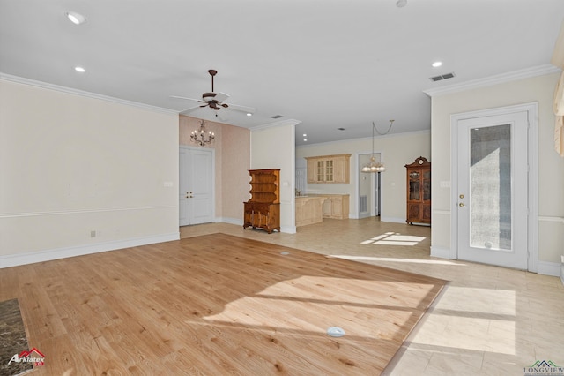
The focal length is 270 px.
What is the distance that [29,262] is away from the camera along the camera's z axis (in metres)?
4.32

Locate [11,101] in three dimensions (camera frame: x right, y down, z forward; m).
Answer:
(-4.21, -1.35, 4.15)

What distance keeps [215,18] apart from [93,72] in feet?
8.13

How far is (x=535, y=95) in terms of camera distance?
3.84 m

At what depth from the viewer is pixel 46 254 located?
4484 millimetres

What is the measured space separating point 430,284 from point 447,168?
7.11 ft

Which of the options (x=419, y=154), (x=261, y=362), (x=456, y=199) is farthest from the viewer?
(x=419, y=154)

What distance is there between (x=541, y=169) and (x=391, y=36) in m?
2.95

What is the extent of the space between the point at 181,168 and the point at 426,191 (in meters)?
7.55

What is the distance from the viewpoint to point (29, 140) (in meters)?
4.31

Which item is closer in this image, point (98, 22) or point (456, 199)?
point (98, 22)

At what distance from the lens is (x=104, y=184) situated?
5.13 m

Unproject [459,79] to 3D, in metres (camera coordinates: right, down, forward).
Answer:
(2.79, -1.70, 4.20)

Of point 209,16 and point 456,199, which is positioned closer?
point 209,16

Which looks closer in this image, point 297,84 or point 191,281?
point 191,281

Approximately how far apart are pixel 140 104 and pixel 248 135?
3247 mm

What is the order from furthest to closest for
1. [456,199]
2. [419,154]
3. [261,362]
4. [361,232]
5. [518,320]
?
[419,154] → [361,232] → [456,199] → [518,320] → [261,362]

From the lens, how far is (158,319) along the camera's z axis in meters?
2.54

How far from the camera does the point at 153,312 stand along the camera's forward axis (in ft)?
8.77

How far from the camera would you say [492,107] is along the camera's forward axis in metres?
4.15

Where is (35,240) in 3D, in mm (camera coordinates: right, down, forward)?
(-4054, 863, 4395)

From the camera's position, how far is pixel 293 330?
2.35 m

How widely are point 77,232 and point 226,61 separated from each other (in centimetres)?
406
